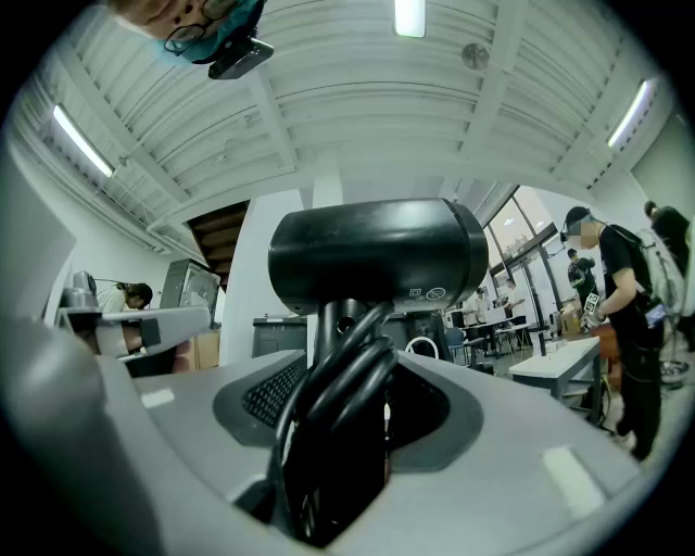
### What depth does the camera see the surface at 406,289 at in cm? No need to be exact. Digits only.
9

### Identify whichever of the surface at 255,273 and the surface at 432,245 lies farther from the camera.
surface at 255,273

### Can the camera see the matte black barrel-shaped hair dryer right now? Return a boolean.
True

